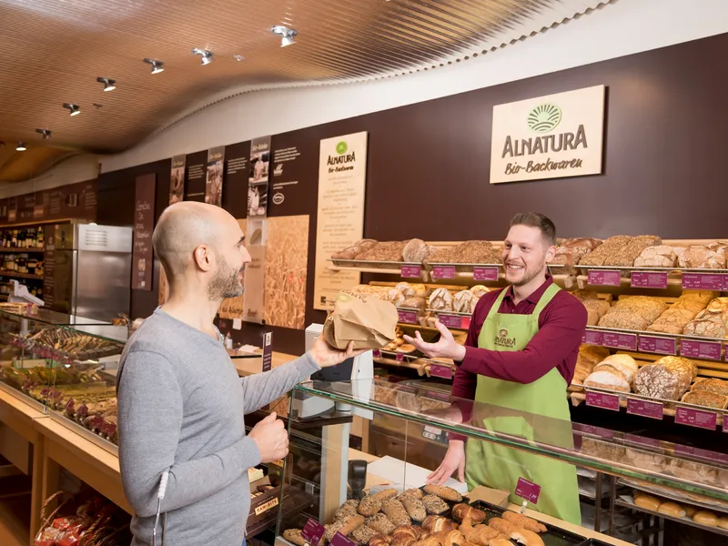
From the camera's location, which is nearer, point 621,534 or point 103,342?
point 621,534

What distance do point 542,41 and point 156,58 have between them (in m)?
3.06

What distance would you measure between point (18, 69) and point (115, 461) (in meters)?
4.51

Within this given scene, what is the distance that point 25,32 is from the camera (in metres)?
4.58

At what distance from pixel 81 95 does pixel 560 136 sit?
491 centimetres

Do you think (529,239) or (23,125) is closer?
(529,239)

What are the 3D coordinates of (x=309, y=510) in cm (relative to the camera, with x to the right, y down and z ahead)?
(-15, 67, 174)

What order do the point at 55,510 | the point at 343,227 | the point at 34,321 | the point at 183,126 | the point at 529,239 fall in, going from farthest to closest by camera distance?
the point at 183,126 > the point at 343,227 > the point at 34,321 > the point at 55,510 > the point at 529,239

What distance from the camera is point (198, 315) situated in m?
1.48

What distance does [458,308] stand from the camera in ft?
12.0

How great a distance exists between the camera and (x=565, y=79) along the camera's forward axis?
3648mm

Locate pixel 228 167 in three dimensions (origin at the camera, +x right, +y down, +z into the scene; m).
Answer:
(-1.44, -1.12, 6.60)

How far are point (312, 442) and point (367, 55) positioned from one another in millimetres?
3457

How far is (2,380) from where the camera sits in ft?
12.8

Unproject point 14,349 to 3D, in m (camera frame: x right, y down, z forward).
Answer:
(-2.18, 0.48, 3.88)

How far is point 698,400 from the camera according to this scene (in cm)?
262

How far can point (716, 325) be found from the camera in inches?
104

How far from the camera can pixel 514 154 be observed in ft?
12.8

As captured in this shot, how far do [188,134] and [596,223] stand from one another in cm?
536

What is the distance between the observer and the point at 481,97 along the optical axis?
4.14m

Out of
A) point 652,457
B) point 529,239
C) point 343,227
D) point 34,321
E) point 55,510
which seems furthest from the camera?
point 343,227

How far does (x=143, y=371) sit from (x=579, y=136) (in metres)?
2.97

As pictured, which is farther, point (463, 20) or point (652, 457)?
point (463, 20)
